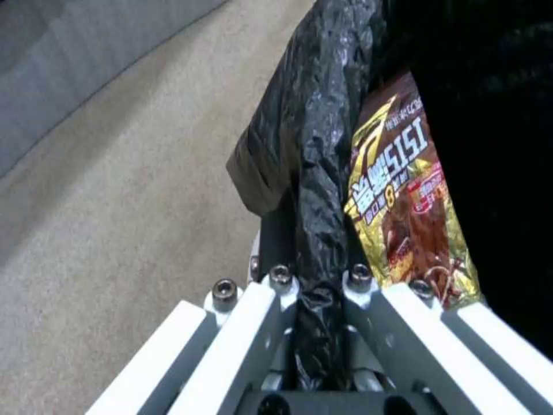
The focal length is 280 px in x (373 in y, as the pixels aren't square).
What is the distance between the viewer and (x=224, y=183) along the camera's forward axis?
0.48 metres

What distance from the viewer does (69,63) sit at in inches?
18.38

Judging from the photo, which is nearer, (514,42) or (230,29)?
(514,42)

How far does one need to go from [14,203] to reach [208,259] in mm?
317

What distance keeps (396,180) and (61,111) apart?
56.9 centimetres

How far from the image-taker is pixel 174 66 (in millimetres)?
579

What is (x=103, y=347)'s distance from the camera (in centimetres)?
36.5

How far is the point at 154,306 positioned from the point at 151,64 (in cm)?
38.6

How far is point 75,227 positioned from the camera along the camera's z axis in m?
0.43

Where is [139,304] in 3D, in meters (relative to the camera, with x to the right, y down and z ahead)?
(-0.192, 0.102, 0.390)

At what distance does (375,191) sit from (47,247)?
47.1 centimetres

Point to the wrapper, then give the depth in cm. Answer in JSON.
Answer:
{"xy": [406, 202], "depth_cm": 17.0}

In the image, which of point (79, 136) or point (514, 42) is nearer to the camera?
point (514, 42)

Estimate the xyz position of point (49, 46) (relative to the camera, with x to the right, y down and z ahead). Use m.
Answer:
(-0.356, -0.187, 0.431)

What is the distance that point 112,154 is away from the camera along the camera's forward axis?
48.3 centimetres

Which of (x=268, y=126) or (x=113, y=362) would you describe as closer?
(x=268, y=126)

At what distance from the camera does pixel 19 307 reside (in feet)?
1.23

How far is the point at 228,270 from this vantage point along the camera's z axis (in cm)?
41.9
